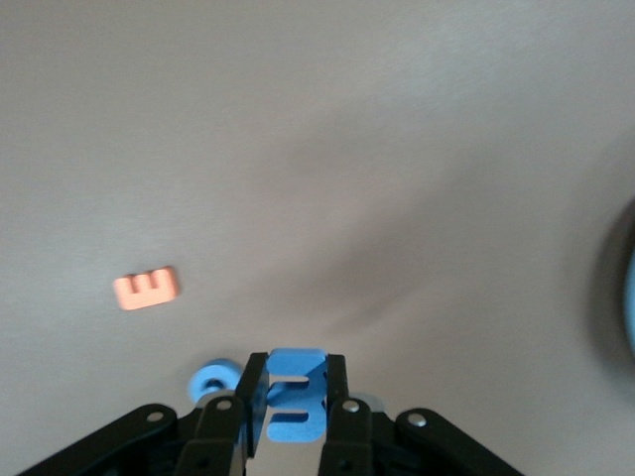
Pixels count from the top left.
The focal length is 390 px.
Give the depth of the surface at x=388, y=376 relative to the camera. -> That's 25.7 cm.
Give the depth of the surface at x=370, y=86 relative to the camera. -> That's 23.3 cm.
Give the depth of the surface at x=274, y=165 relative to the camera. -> That's 23.4 cm.
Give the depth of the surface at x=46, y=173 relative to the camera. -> That's 22.3 cm.
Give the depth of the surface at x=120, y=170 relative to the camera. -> That's 22.7 cm.
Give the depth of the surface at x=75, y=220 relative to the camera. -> That's 22.8 cm.
